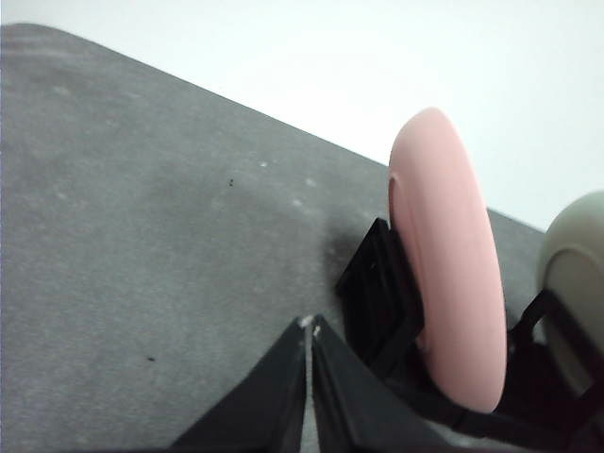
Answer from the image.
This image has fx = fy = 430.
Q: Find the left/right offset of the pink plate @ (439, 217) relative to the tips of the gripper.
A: 0.065 m to the right
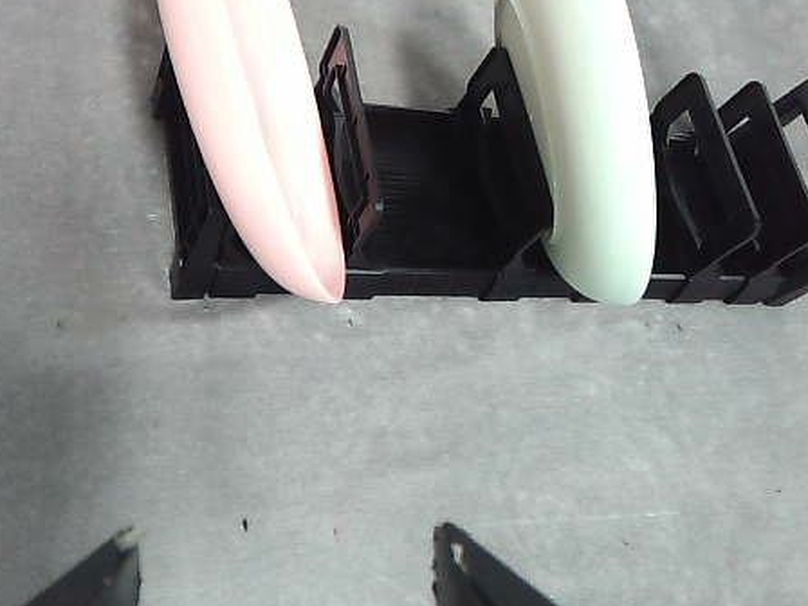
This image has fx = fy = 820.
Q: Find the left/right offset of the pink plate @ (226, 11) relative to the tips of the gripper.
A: 0.021 m to the left
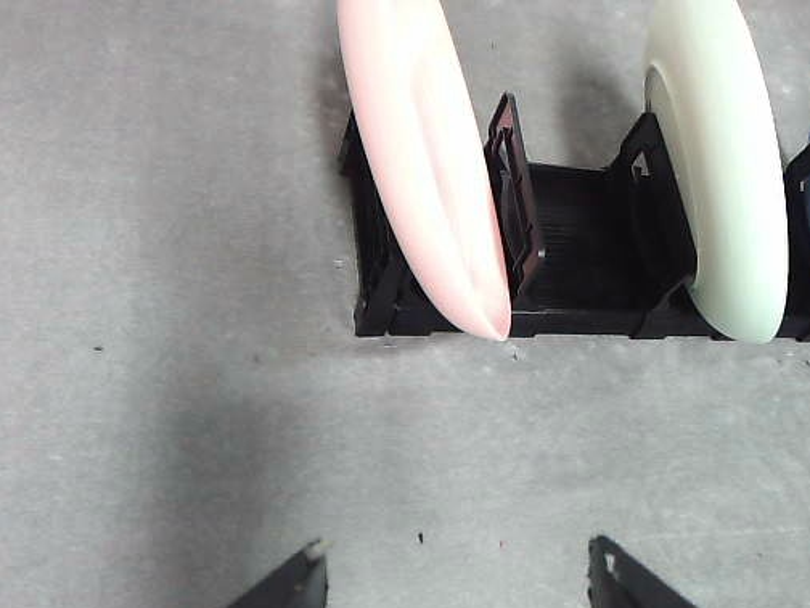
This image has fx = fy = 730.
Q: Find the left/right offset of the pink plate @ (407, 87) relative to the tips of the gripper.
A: 0.020 m to the left
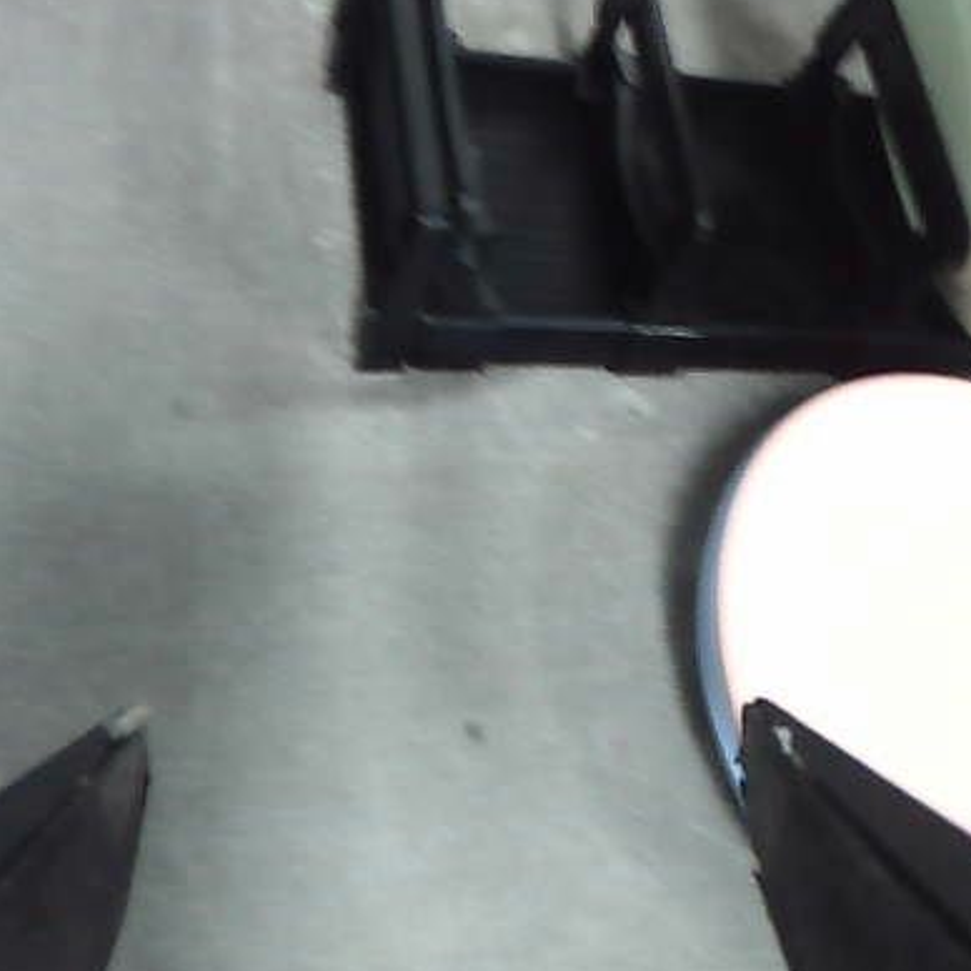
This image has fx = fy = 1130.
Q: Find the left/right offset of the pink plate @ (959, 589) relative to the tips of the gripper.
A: 0.170 m to the right
